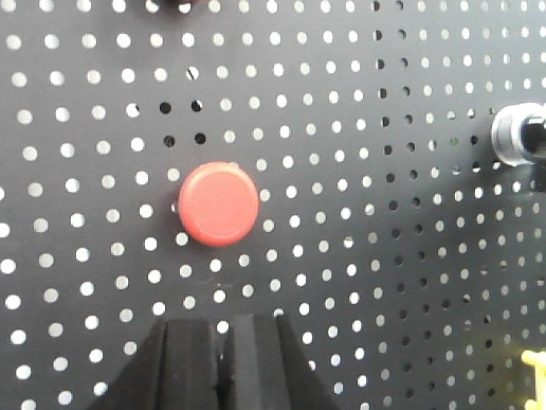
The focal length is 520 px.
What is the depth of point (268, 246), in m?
0.273
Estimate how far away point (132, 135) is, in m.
0.244
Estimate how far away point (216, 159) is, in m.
0.260
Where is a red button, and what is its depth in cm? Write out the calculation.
Position in the image: (218, 205)
Opposite edges: (218, 162), (218, 246)
Span in the image = 246 - 162 = 84 px
True span ~ 3.9 cm
Distance from the camera = focal length * true span / span in the image = 520 * 3.9 / 84 = 24.1 cm
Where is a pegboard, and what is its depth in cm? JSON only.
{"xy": [56, 112], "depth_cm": 23.2}
